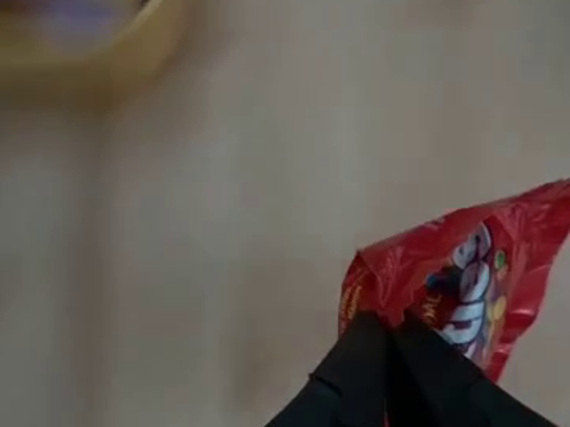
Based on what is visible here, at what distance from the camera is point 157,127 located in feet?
0.607

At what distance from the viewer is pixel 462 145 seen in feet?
0.639

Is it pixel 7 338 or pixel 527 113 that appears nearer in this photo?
pixel 7 338

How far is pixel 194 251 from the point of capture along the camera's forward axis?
181mm

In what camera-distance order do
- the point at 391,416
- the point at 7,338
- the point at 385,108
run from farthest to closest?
the point at 385,108 → the point at 7,338 → the point at 391,416

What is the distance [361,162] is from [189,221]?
6.5 centimetres

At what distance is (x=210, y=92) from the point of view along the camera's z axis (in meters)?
0.188

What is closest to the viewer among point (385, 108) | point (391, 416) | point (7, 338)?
point (391, 416)

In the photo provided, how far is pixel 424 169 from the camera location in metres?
0.192

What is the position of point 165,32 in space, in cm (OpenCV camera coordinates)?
(-4.0, -6.1, 18.1)

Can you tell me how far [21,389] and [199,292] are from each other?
65 mm

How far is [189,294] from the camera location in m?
0.179

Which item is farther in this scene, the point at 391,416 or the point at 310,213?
the point at 310,213

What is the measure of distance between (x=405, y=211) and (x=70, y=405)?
13.3cm

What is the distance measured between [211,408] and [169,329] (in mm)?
31

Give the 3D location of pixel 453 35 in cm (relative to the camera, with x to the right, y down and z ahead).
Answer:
(6.6, -6.9, 20.0)

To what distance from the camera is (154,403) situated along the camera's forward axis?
0.173 m

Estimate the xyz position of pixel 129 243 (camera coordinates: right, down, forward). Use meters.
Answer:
(-0.053, 0.011, 0.179)

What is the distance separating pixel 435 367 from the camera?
7.3 cm

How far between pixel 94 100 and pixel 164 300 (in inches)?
2.88

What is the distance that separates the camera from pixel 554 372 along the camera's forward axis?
0.187 m

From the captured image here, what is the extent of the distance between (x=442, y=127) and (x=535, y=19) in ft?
0.203
